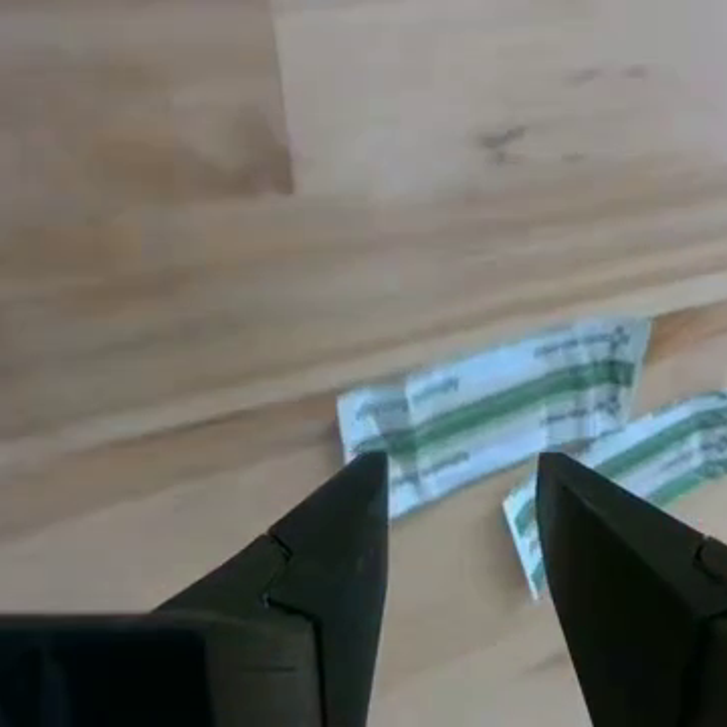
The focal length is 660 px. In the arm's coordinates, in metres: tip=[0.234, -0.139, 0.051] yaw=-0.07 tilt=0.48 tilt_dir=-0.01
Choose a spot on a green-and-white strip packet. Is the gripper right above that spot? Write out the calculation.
Green-and-white strip packet: at (532, 396)
Where the gripper would land: (349, 390)
Offset right in the picture ~ 0.051 m
Offset up in the picture ~ -0.009 m
Picture right, in the arm's axes = (cos(yaw), sin(yaw)) = (cos(-0.07), sin(-0.07)) = (0.998, -0.070)
Picture up, in the arm's axes = (-sin(yaw), cos(yaw)) = (0.070, 0.998)
Move = offset right * picture right + offset up * picture up = 0.051 * (0.998, -0.070) + (-0.009) * (0.070, 0.998) = (0.050, -0.013) m
Goal = tip + move = (0.234, -0.139) + (0.050, -0.013) = (0.284, -0.152) m
Distance to move = sqrt(0.050**2 + (-0.013)**2) = 0.052 m
Lined up (within 0.02 m)? 0.052 >= 0.02, so no
